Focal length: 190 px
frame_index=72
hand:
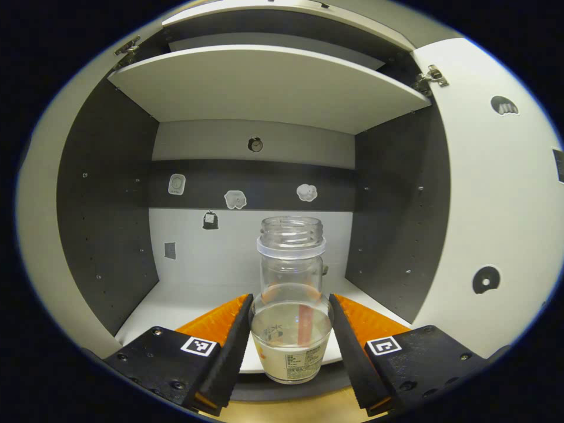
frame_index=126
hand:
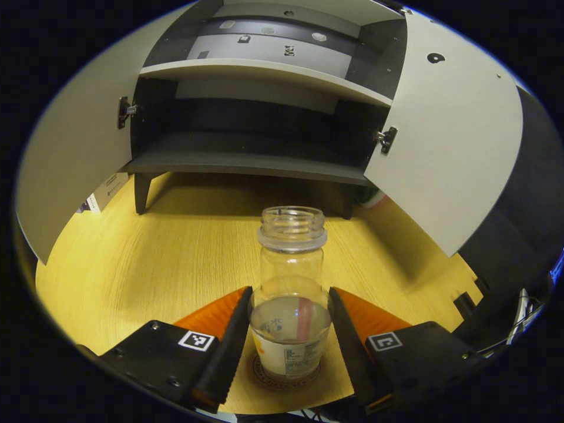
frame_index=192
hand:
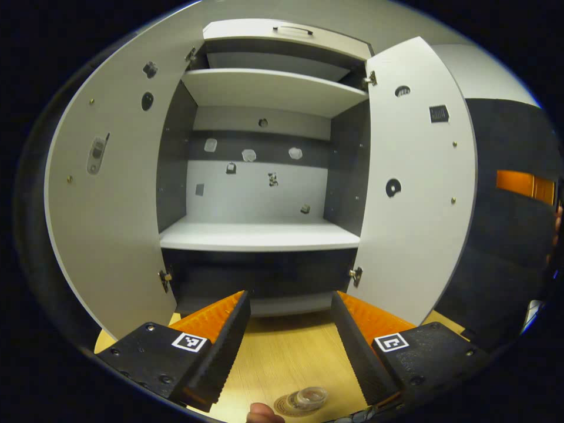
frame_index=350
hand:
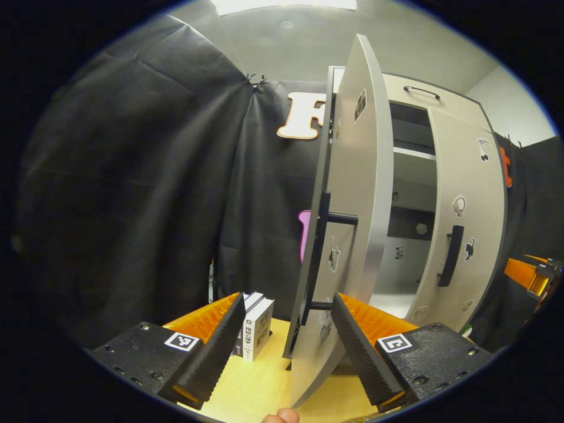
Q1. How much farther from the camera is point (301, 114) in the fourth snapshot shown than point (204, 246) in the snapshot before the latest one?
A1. 38.3 cm

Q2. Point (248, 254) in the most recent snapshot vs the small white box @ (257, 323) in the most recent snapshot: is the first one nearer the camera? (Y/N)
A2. N

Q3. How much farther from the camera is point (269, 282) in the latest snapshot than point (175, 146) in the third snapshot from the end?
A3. 43.1 cm

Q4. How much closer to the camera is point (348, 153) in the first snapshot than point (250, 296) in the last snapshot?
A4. 11.5 cm

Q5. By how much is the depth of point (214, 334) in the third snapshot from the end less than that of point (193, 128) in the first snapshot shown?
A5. 25.8 cm

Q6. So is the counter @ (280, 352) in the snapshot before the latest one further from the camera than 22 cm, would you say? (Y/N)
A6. Y

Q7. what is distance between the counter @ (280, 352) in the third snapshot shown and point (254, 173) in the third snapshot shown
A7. 58.7 cm

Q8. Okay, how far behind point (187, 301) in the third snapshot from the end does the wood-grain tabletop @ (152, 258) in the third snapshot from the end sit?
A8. 3.7 cm

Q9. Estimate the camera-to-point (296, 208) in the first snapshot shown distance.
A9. 40.3 cm

